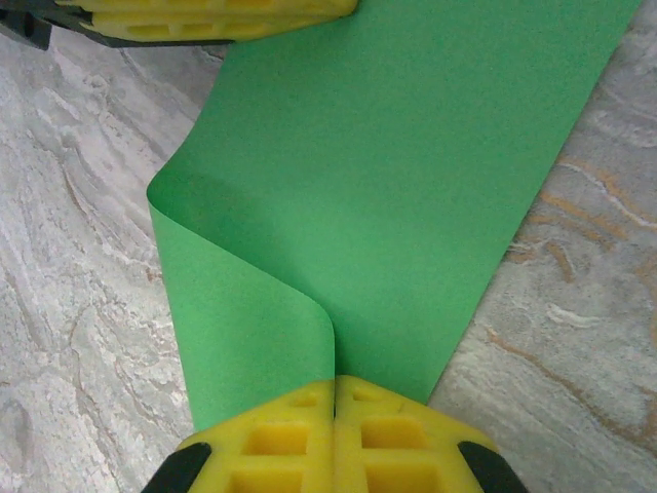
The z-distance from the camera to pixel 145,72 is 0.141m.
The range offset of pixel 315,104 beyond pixel 549,72 is 0.023m.
Between pixel 30,384 and pixel 158,184, the more distant from the lens is pixel 30,384.
In camera coordinates, pixel 467,348 has a depth of 0.086m.
The distance between the lens and pixel 378,253 is 0.091m.
